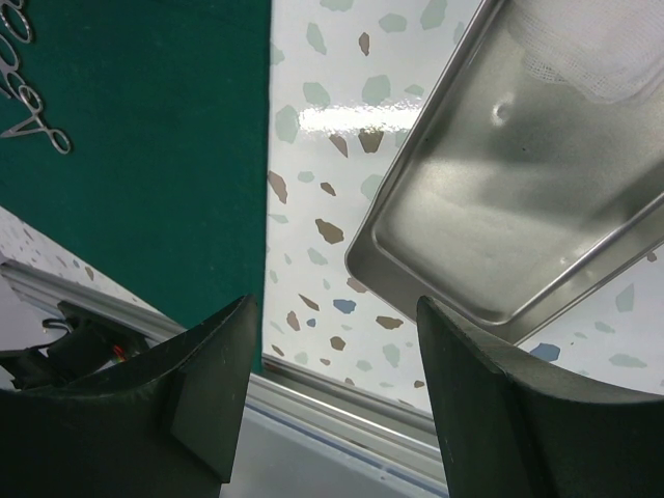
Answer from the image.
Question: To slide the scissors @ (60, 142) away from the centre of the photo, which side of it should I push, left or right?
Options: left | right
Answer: right

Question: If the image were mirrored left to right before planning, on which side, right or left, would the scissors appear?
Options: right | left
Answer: right

